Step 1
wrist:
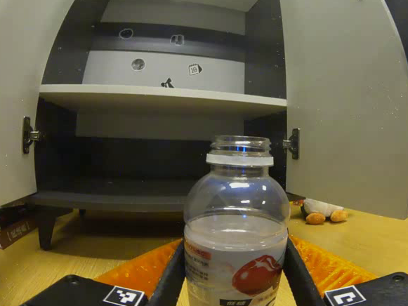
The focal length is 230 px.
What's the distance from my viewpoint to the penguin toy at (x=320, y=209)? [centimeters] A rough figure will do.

49 cm

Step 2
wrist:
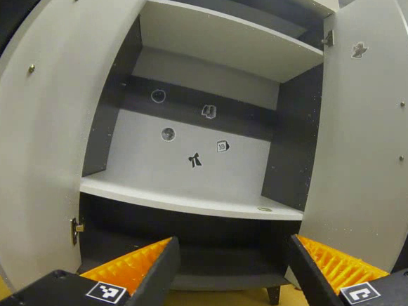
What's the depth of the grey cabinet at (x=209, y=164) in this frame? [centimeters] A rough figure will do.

64 cm

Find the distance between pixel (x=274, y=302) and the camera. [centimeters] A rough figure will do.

48 cm

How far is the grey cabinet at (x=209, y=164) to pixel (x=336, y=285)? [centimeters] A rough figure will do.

57 cm

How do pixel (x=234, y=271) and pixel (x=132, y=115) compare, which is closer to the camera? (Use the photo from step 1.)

Pixel (x=234, y=271)

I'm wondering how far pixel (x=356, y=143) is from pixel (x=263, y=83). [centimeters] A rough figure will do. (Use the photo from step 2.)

41 cm

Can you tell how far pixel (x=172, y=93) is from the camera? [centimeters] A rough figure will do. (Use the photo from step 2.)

61 cm

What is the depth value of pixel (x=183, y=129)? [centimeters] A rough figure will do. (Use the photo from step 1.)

58 cm

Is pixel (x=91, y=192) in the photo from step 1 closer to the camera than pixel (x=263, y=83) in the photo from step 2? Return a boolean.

True

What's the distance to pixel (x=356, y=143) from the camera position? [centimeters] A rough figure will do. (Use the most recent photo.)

32 cm

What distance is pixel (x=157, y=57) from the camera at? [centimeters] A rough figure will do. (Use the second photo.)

60 cm

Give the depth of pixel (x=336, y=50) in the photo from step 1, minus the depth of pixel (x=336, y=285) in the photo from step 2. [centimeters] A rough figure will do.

18 cm

